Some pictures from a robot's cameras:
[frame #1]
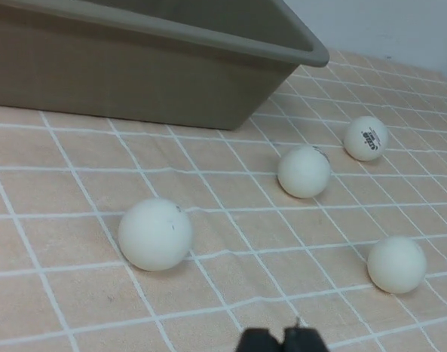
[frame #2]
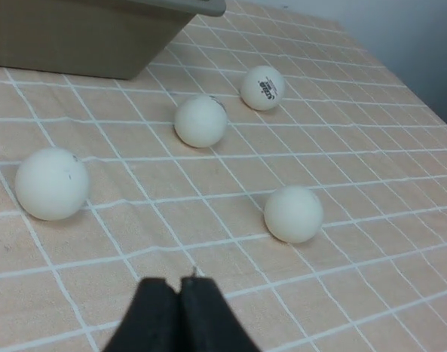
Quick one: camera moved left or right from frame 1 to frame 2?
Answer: right
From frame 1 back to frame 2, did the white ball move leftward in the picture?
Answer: yes
